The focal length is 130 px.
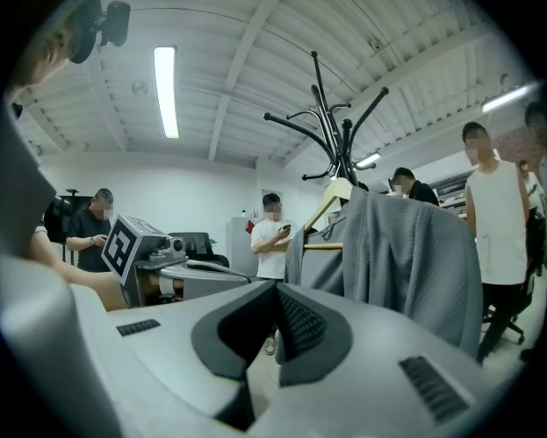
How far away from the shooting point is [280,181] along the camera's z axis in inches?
105.97

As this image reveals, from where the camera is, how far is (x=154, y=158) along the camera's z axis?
174.3cm

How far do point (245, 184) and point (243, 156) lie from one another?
0.621 m

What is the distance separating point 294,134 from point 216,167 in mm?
1538

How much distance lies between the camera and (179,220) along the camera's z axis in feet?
6.136

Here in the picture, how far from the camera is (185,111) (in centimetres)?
130.3

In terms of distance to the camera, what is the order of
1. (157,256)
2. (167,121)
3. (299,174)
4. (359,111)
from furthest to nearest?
(299,174), (359,111), (167,121), (157,256)

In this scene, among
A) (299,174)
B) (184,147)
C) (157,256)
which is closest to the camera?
(157,256)

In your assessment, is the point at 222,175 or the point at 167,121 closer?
the point at 167,121

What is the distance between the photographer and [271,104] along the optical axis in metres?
1.388

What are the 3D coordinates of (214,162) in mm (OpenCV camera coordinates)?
(-1124, -1072, 2276)

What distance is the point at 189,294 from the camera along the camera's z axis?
0.124 metres

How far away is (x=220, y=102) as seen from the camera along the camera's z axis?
1162 mm

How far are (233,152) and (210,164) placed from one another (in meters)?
0.503

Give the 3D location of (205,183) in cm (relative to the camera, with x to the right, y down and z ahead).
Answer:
(-120.3, -62.3, 214.9)

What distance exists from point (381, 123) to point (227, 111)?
241.0cm

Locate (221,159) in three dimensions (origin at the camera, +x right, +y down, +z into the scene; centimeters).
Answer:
(-101.9, -117.4, 235.7)

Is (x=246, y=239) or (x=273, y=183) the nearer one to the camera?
(x=246, y=239)

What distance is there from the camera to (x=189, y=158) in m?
2.050

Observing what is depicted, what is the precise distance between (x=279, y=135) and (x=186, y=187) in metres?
1.819

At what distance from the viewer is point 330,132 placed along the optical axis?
32.8 centimetres

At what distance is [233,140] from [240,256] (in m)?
1.918
